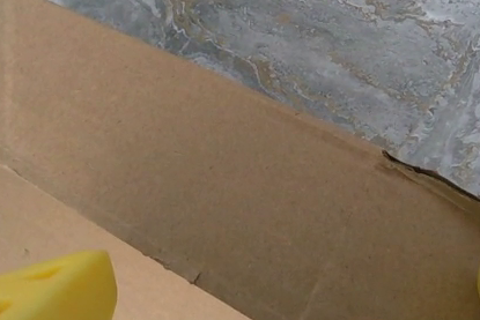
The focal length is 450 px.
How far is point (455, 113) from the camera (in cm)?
28.9
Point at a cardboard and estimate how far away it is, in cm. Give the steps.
Pixel: (348, 247)
Opposite edges: (170, 269), (258, 93)
Span in the image = sqrt((258 - 170)^2 + (269 - 93)^2) = 197 px
Actual span ≈ 4.9 cm
Distance = focal length * actual span / span in the image = 450 * 4.9 / 197 = 11.2 cm
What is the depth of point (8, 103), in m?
0.131
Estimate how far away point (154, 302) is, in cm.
27.6
